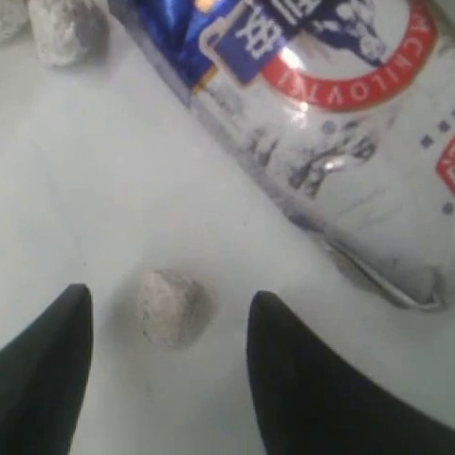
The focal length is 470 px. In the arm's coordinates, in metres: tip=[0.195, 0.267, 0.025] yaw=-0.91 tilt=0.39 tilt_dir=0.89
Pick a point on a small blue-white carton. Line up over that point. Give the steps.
Small blue-white carton: at (344, 123)
Where the gripper would land: (173, 320)
Gap right in the image ≈ 0.035 m
Gap up in the image ≈ 0.048 m
Image right, in the arm's axes = (cos(yaw), sin(yaw)) = (cos(-0.91), sin(-0.91)) = (0.614, -0.790)
Image up, in the arm's axes = (-sin(yaw), cos(yaw)) = (0.790, 0.614)
Move = gap right × image right + gap up × image up = 0.035 × (0.614, -0.790) + 0.048 × (0.790, 0.614) = (0.059, 0.002) m
Target = tip + move = (0.195, 0.267) + (0.059, 0.002) = (0.254, 0.269) m
Length of the move = √(0.059² + 0.002²) = 0.059 m
Lined up to begin with (within 0.02 m)? 0.059 ≥ 0.02, so no
